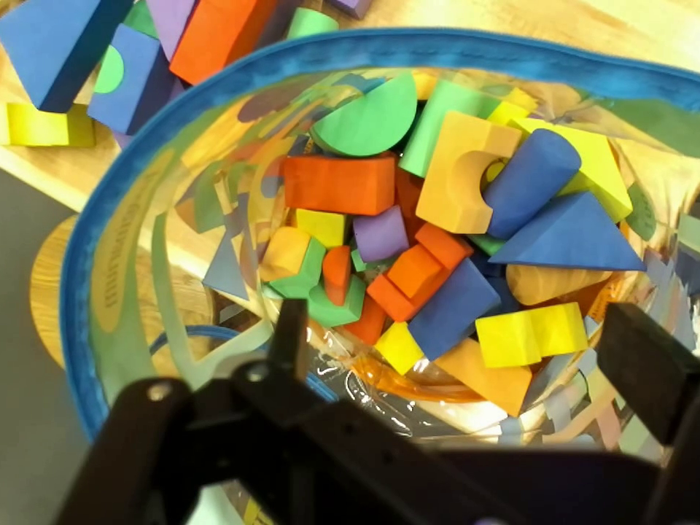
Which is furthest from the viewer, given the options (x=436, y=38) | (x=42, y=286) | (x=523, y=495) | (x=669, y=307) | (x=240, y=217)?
(x=42, y=286)

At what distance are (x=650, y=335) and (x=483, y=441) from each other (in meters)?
0.295

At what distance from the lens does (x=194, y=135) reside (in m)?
0.216

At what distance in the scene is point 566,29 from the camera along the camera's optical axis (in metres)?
0.411

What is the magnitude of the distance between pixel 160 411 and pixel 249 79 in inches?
4.78

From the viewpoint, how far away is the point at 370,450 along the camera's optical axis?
0.278 ft

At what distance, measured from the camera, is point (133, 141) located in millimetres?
192

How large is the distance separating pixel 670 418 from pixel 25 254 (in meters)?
1.914

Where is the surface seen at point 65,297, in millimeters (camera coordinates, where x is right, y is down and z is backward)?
(-118, 14, -224)

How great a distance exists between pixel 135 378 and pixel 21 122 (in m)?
0.330

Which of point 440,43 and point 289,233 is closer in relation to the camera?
point 440,43

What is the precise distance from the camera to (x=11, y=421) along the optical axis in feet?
6.007

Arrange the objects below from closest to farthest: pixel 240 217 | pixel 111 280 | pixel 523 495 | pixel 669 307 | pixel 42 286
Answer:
pixel 523 495
pixel 111 280
pixel 669 307
pixel 240 217
pixel 42 286

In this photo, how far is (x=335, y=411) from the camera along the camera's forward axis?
9.4cm

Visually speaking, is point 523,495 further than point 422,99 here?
No

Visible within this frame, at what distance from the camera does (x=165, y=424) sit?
0.316 feet

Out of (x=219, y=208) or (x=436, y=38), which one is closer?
(x=436, y=38)

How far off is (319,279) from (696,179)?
272 millimetres

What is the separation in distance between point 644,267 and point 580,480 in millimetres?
320

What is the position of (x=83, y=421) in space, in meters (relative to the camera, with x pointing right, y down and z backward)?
(-0.123, 0.073, -0.248)

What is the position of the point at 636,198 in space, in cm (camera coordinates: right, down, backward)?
(19.8, -4.4, -36.7)

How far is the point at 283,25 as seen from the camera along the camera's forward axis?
0.418 meters

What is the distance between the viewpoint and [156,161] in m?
0.210
